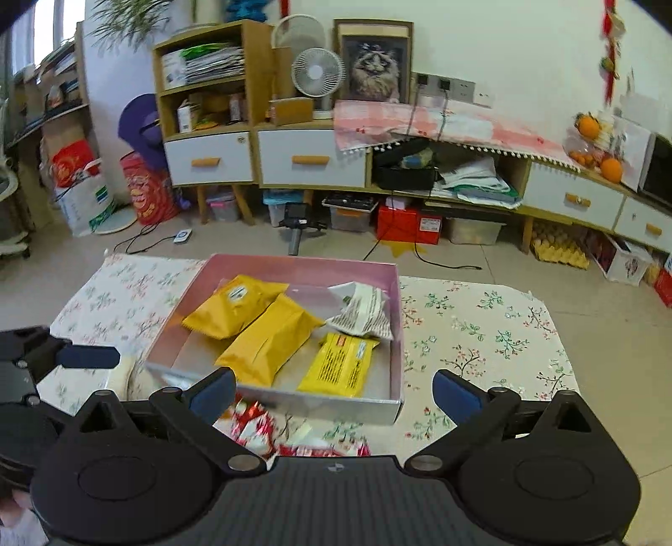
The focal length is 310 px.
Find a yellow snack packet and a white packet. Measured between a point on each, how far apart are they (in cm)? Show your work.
Yellow snack packet: pixel (269, 342), depth ≈ 28.7 cm
White packet: pixel (365, 317), depth ≈ 32.0 cm
Difference in the image plane ≈ 9.5 cm
Depth difference = 32.0 − 28.7 = 3.3 cm
Total distance = √(difference in the image plane² + depth difference²) = √(9.5² + 3.3²) = 10.1 cm
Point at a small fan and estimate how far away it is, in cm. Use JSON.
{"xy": [318, 71], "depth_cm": 82.9}
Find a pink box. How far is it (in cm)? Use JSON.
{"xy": [180, 357], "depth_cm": 31.8}
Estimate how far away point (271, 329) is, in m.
0.297
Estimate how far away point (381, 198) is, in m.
1.048
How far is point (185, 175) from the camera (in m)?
1.010
